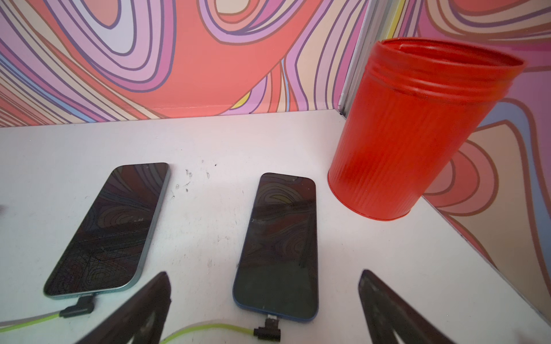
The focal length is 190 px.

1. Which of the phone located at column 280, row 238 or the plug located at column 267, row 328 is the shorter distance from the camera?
the plug
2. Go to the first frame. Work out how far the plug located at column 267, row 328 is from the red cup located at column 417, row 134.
~0.188 m
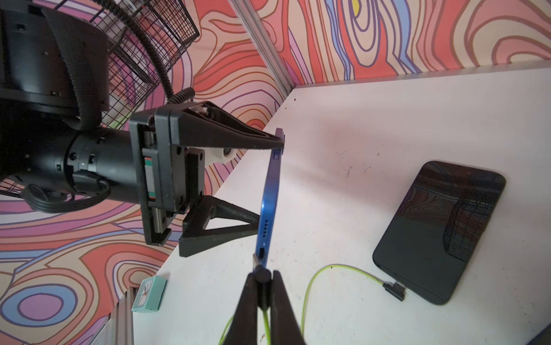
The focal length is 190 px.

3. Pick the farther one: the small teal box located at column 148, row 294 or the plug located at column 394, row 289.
the small teal box
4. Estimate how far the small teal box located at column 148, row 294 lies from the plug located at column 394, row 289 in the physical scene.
~0.452 m
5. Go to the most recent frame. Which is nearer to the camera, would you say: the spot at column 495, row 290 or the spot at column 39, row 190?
the spot at column 39, row 190
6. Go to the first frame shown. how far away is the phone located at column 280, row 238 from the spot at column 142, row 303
~0.140 m
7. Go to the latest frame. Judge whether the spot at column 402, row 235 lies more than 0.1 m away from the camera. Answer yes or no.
yes
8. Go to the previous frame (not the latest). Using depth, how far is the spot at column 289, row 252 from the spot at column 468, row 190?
~0.257 m
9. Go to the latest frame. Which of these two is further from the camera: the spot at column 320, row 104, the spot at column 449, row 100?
the spot at column 320, row 104
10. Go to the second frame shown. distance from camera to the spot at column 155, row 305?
~0.408 m
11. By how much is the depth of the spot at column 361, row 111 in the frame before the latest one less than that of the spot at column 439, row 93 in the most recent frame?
0.120 m
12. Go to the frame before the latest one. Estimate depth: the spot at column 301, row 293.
~0.161 m
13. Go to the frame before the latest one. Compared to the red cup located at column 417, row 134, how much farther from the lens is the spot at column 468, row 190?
~0.091 m
